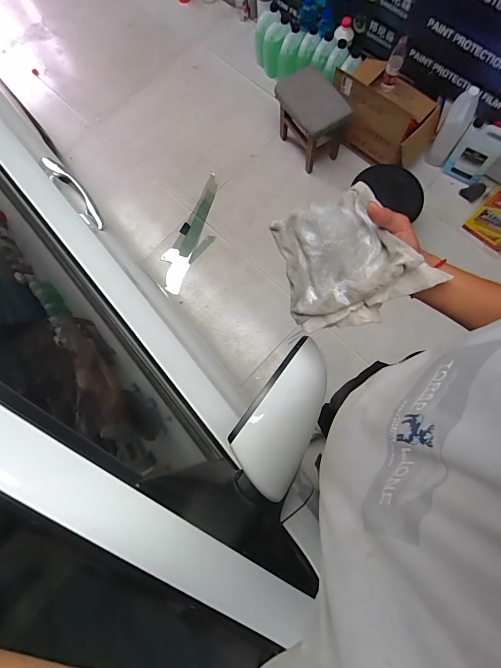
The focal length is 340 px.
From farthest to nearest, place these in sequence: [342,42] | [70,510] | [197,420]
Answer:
[342,42] > [197,420] > [70,510]

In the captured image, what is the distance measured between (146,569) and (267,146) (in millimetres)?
1856

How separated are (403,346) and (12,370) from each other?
4.876 feet

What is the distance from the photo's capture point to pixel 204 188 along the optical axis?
1.783 m

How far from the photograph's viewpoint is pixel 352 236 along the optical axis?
43.3 centimetres

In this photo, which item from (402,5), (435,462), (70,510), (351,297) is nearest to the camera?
(435,462)

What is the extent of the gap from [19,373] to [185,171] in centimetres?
125.3

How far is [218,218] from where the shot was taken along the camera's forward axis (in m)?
1.659

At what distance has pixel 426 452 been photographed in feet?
0.834

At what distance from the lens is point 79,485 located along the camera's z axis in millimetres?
386

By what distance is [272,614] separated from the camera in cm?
48.0

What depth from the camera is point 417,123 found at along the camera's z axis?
1485 millimetres

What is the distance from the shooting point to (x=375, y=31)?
60.48 inches

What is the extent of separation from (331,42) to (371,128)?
466mm

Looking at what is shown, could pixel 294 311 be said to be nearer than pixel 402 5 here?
Yes

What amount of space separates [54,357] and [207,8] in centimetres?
213.6

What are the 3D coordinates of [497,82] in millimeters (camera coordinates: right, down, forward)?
(994, -1012, 1346)

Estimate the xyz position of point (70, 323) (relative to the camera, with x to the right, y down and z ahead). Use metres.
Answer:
(-0.430, -0.024, 0.828)

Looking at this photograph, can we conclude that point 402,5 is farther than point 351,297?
Yes

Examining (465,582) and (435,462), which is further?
(435,462)

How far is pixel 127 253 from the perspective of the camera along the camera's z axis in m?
0.910

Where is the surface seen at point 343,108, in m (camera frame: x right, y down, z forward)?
(0.396, -0.954, 1.436)

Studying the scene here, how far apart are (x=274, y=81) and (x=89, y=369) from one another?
176.4cm
